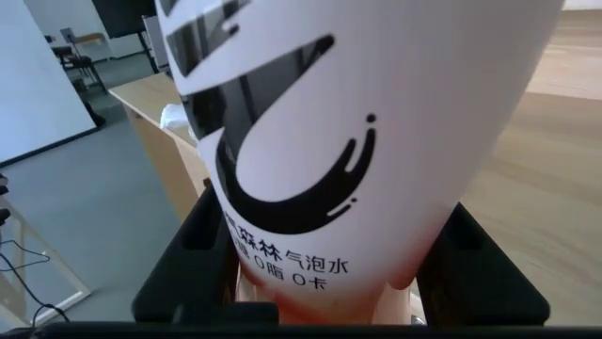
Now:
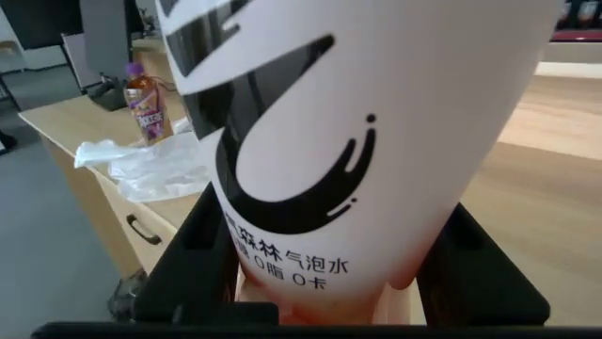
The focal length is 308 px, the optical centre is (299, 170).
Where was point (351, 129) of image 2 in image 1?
moved
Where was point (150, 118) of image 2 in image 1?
hidden
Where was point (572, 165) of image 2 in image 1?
out of view
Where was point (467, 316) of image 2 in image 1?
on the gripper
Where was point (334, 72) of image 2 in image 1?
moved
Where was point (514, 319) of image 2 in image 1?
on the gripper
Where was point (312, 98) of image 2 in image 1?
moved
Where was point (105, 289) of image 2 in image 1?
hidden
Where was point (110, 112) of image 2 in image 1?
hidden
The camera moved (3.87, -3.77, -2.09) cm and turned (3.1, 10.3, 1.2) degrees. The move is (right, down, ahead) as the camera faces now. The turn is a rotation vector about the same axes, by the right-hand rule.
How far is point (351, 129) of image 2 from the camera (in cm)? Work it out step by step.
Same point in image 1: it moved, so can't triangulate
Depth: about 5.0 cm
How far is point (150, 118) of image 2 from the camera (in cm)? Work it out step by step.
Same point in image 1: hidden, so can't triangulate
Depth: about 57.6 cm
